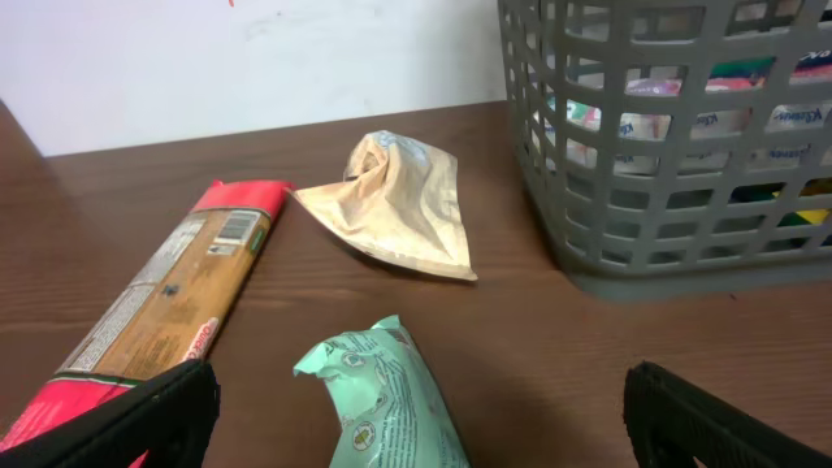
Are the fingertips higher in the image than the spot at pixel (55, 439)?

Yes

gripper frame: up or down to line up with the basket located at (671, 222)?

Down

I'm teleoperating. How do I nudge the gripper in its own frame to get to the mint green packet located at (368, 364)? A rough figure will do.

Left: 1 in, down: 4 in, forward: 4 in

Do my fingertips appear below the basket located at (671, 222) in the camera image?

Yes

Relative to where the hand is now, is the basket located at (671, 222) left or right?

Right

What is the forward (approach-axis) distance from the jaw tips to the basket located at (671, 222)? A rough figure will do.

6 in

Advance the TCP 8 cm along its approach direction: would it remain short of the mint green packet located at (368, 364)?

Yes

